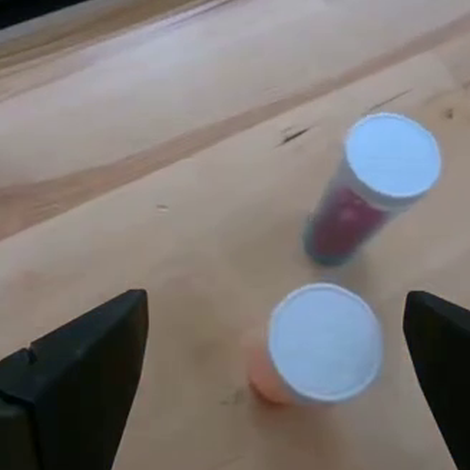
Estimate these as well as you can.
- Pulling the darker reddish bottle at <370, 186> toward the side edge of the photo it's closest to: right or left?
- right
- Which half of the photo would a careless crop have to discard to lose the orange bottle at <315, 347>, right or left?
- right
